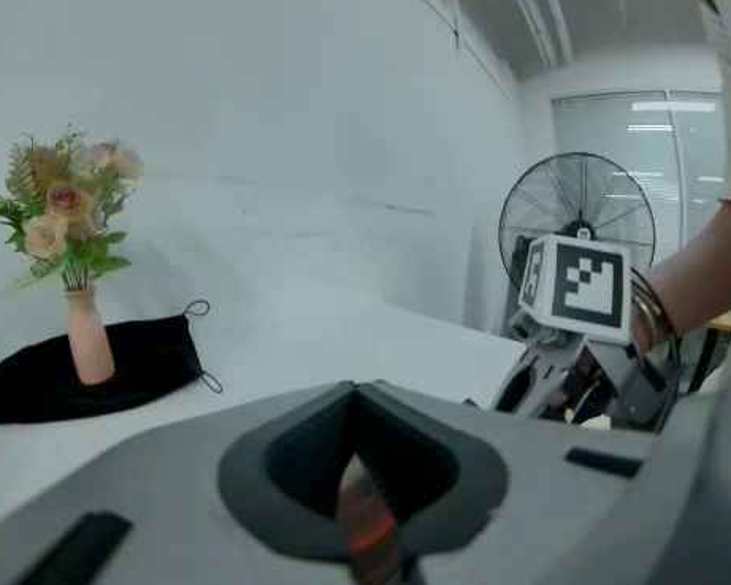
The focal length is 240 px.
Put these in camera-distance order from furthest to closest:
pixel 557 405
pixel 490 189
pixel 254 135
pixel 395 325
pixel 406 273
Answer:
pixel 490 189, pixel 406 273, pixel 395 325, pixel 254 135, pixel 557 405

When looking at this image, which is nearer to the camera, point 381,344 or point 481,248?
point 381,344

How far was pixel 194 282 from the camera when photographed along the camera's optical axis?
0.402 m

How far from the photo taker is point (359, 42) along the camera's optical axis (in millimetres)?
491

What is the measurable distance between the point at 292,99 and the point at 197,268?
1.413 ft

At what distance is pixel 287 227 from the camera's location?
505 mm

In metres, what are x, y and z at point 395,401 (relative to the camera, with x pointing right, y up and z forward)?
(0.012, -0.043, 0.091)

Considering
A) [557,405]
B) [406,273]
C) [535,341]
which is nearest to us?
[557,405]

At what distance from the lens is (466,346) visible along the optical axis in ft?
1.507

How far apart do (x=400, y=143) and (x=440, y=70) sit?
0.515 meters

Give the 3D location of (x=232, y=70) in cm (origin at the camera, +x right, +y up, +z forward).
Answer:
(-27.7, 45.1, 33.0)

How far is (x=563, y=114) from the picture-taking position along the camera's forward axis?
4.375ft

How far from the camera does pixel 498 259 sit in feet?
4.719

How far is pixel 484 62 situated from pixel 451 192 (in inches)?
42.96

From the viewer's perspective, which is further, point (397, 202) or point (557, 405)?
point (397, 202)

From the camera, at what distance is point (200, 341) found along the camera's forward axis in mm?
395

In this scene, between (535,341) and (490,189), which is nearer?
(535,341)

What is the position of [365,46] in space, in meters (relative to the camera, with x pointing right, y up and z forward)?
(0.004, 0.741, 0.508)

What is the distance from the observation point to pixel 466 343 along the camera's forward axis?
1.546 feet

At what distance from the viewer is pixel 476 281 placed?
124.4 cm

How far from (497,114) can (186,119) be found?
66.26 inches

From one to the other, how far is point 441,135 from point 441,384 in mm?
921

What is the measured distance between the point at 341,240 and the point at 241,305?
0.958 feet
